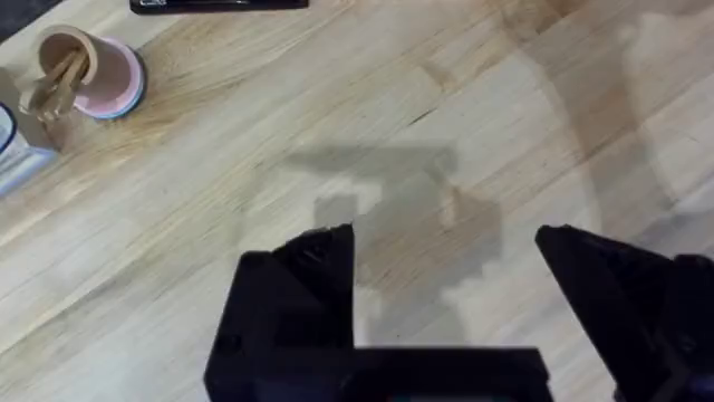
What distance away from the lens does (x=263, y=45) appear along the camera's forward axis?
0.428 meters

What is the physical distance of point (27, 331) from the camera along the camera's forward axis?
42.7 centimetres

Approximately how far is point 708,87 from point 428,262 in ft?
1.126

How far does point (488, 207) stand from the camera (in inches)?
16.67

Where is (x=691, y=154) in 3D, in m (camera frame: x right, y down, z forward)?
(0.350, -0.052, 0.422)

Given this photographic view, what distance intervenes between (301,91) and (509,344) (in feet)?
1.120

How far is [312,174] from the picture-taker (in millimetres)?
426

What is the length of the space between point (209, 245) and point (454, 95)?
30.1cm

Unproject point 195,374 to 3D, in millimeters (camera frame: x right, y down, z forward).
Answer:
(-165, 177, 424)

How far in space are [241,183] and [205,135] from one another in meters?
0.063

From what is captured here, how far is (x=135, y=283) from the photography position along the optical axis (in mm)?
426

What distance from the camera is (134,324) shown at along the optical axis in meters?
0.426

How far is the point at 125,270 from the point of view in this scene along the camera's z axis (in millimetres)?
427

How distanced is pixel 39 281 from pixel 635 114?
648mm

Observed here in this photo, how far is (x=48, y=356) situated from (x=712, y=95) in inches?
29.31

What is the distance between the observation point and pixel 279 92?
16.83 inches

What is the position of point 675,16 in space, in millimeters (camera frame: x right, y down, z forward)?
(335, -197, 424)

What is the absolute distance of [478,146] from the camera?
16.71 inches
